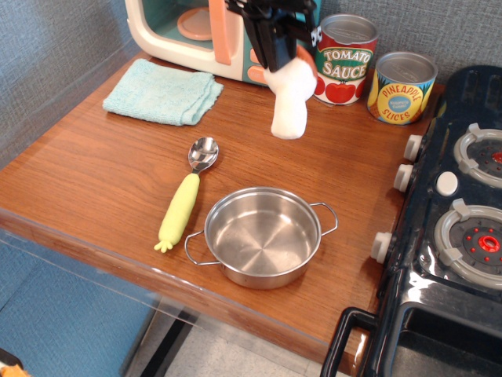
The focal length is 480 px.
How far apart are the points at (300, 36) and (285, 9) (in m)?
0.024
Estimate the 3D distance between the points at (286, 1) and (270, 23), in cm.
3.1
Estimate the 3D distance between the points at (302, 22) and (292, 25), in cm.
0.7
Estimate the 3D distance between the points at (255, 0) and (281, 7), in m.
0.026
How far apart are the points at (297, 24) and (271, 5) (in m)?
0.025
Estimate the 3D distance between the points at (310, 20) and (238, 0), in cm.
9.0
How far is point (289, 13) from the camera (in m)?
0.347
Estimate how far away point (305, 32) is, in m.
0.353
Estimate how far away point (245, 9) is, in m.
0.397
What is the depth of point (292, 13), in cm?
34.5
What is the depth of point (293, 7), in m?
0.345
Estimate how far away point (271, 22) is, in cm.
37.9
